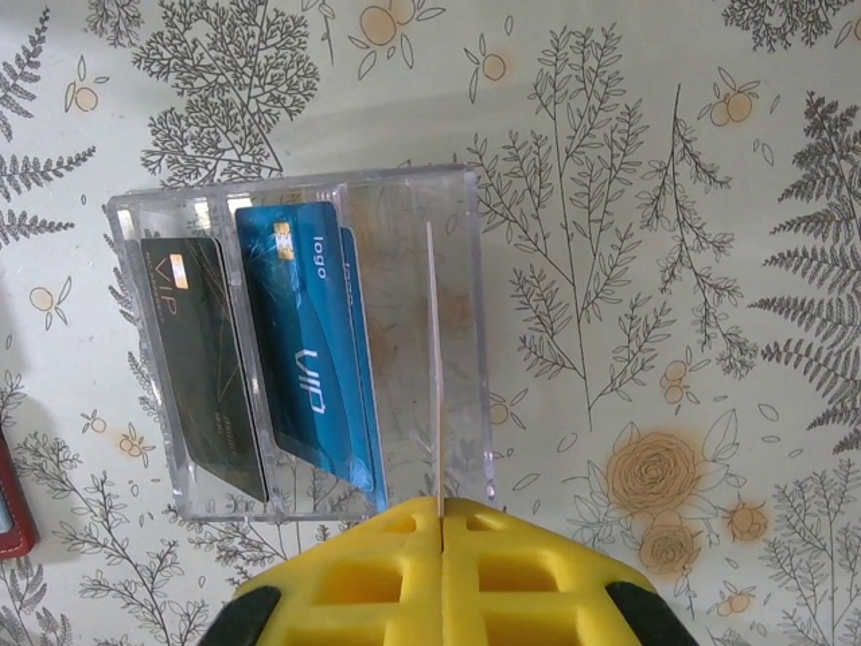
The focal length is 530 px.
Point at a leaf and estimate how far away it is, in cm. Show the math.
Pixel: (721, 434)
Opposite edges: (702, 454), (736, 420)
Apparent size = √((736 - 702)² + (454 - 420)²) = 48 px
Real size ≈ 2.1 cm
Distance = focal length × real size / apparent size = 530 × 2.1 / 48 = 23.2 cm
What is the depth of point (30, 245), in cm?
18.6
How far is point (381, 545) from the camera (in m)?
0.07
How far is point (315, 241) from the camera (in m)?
0.14
